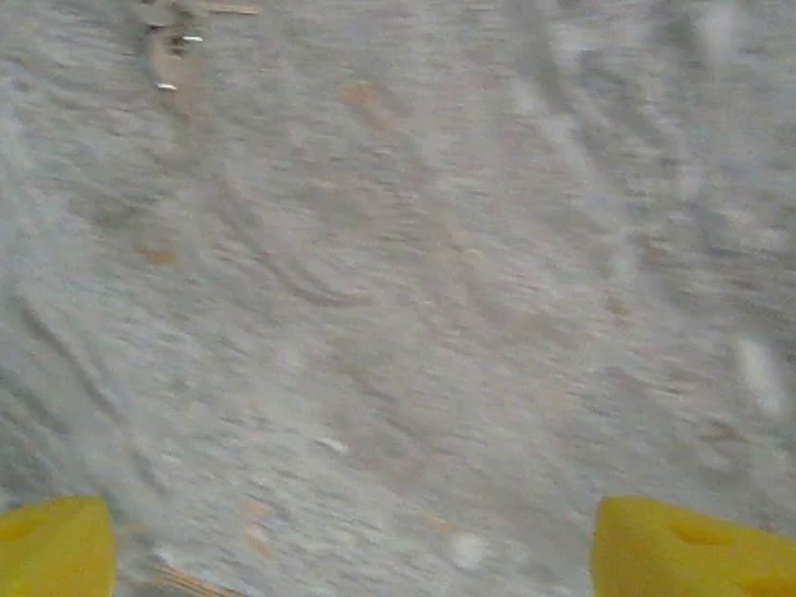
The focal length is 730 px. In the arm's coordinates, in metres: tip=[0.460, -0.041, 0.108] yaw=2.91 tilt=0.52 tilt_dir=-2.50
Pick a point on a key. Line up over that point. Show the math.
Key: pixel (170, 38)
Spot straight below the gripper: (222, 388)
Offset right in the picture ~ -0.011 m
Offset up in the picture ~ 0.083 m
Picture right, in the arm's axes = (cos(yaw), sin(yaw)) = (cos(2.91), sin(2.91)) = (-0.973, 0.230)
Picture up, in the arm's axes = (-sin(yaw), cos(yaw)) = (-0.230, -0.973)
Move = offset right * picture right + offset up * picture up = -0.011 * (-0.973, 0.230) + 0.083 * (-0.230, -0.973) = (-0.008, -0.083) m
Target = tip + move = (0.460, -0.041) + (-0.008, -0.083) = (0.452, -0.124) m
Length of the move = sqrt((-0.008)**2 + (-0.083)**2) = 0.083 m
Lined up before the move (within 0.02 m)? 0.083 >= 0.02, so no
